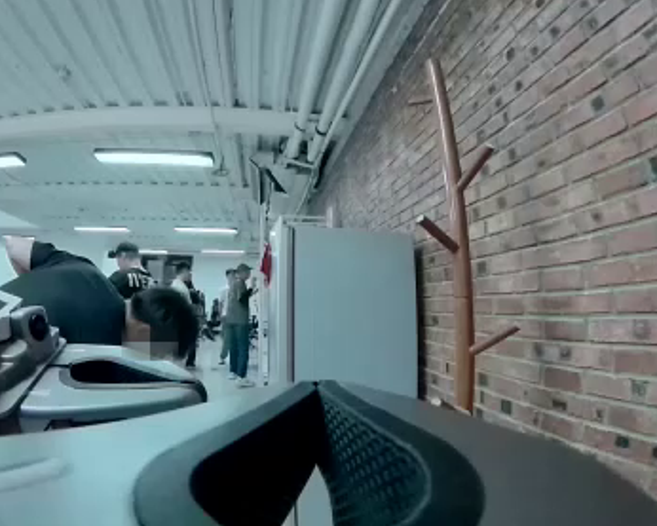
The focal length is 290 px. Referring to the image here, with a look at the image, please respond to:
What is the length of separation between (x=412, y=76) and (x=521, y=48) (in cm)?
69.3

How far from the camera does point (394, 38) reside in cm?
123.6

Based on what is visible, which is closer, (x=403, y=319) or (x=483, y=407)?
(x=483, y=407)

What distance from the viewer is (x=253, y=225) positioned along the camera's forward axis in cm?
387.7

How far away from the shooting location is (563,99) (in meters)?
0.510

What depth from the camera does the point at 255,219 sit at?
12.613 ft

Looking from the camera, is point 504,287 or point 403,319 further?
point 403,319

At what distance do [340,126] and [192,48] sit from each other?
4.550ft

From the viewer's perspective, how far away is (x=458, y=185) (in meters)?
0.465

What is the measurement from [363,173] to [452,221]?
5.020ft

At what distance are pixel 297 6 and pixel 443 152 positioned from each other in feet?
5.518

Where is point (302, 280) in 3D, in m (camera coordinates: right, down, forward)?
(-0.090, 0.060, 0.997)

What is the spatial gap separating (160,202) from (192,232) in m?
0.642

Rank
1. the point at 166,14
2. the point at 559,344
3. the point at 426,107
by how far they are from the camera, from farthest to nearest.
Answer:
the point at 166,14
the point at 426,107
the point at 559,344

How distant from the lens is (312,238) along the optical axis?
102.8 centimetres

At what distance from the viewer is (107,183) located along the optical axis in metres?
3.399

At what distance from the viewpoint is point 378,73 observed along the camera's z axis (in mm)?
1528

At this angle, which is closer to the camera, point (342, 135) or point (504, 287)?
point (504, 287)

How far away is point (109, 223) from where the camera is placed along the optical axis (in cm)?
370.8

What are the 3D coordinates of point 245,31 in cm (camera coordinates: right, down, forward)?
(-56.1, -157.4, 157.0)

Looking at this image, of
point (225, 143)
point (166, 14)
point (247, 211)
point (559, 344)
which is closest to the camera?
point (559, 344)

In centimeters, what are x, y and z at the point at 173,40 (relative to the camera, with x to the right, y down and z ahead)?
(-109.8, -156.9, 155.3)

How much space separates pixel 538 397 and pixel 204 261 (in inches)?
157.60
